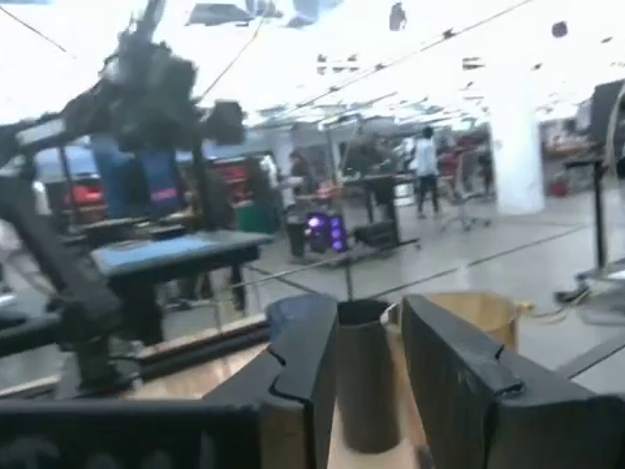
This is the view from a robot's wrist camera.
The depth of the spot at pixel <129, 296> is 1064mm.
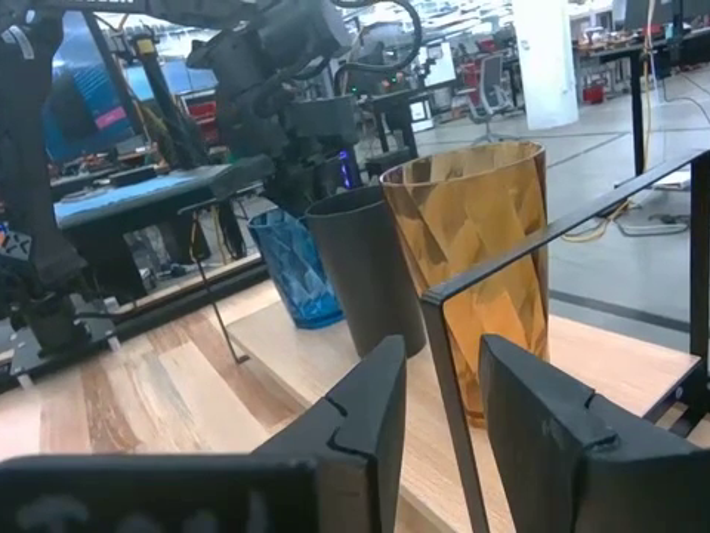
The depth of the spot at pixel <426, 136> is 5050mm.
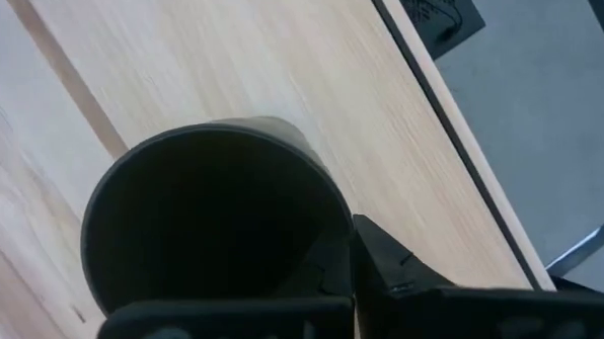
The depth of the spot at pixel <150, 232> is 113mm.
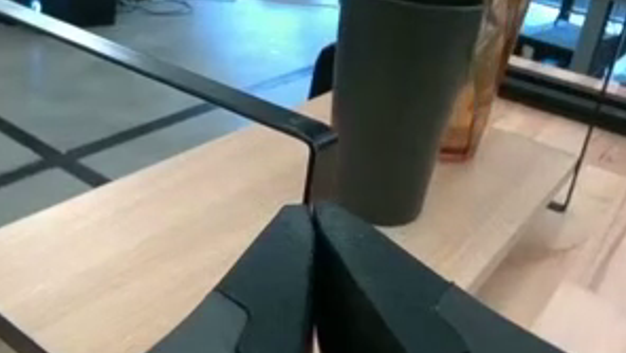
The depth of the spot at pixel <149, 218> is 362mm.
